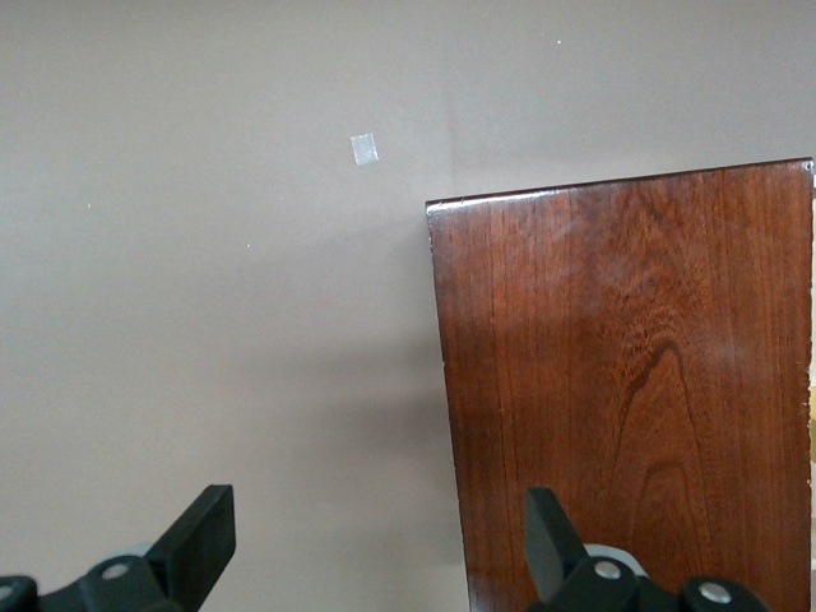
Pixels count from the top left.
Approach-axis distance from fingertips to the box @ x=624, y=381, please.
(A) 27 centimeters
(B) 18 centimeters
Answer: (B) 18 centimeters
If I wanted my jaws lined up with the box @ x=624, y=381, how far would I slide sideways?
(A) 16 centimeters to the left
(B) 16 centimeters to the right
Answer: (B) 16 centimeters to the right
